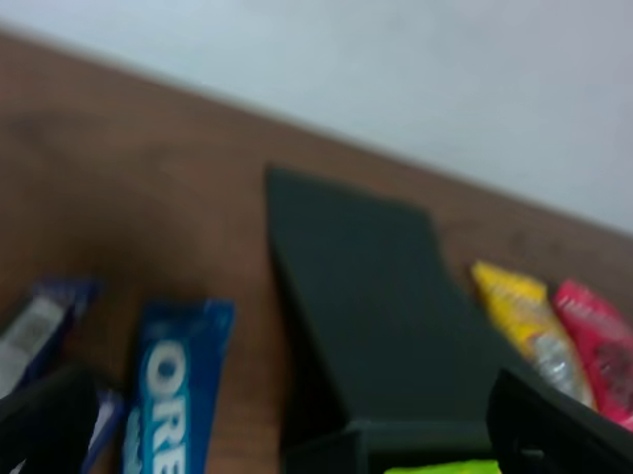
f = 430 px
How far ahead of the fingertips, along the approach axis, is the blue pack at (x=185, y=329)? 12 cm.
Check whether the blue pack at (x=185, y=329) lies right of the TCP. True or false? False.
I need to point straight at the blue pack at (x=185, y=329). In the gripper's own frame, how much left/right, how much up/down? 6 cm left; 8 cm down.
